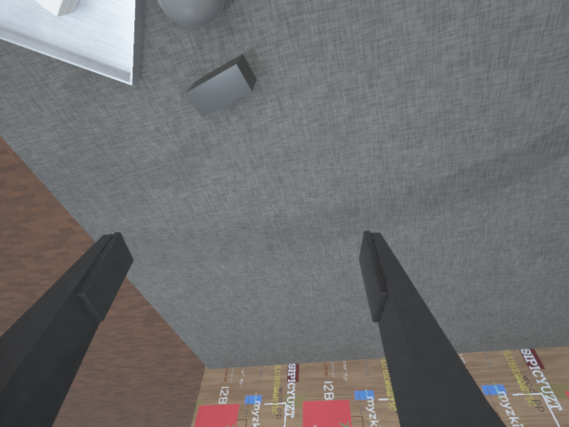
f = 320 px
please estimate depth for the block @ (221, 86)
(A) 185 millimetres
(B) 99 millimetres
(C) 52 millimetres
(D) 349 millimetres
D
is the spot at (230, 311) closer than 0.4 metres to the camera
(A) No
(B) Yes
A
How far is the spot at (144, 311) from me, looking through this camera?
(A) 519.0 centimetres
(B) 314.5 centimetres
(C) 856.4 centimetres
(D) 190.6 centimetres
D
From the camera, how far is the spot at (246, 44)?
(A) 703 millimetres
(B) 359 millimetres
B
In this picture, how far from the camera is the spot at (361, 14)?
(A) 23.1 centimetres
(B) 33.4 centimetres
B
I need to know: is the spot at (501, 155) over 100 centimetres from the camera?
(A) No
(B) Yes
A
